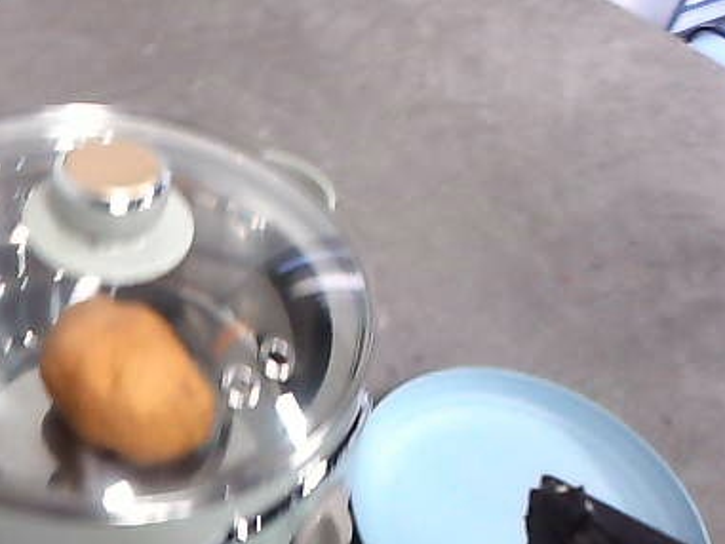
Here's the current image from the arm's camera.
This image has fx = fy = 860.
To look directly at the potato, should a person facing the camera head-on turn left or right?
Right
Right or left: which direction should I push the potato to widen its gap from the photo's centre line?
Left
